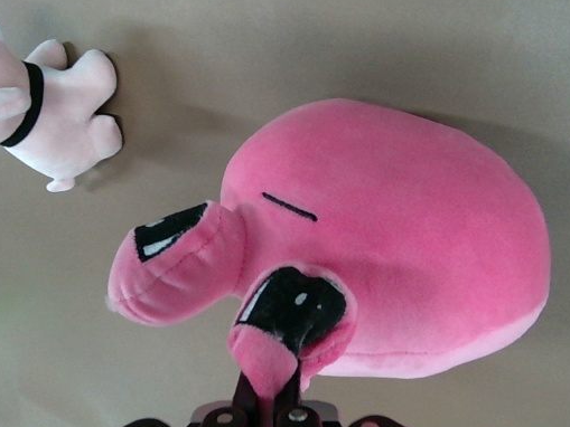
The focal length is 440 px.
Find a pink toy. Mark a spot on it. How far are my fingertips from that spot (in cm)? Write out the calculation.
Where the fingertips would meet: pixel (272, 381), depth ≈ 16.4 cm
Pink toy: pixel (379, 244), depth ≈ 17.9 cm
Forward = object depth - fingertip depth = 17.9 - 16.4 = 1.5 cm
Right of the fingertips ≈ 4.3 cm
Down from the fingertips ≈ -5.1 cm
Total distance = √(forward² + right² + down²) = √(1.5² + 4.3² + (-5.1)²) = 6.8 cm
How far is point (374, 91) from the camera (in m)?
0.301
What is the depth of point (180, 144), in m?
0.390
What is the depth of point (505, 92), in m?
0.267
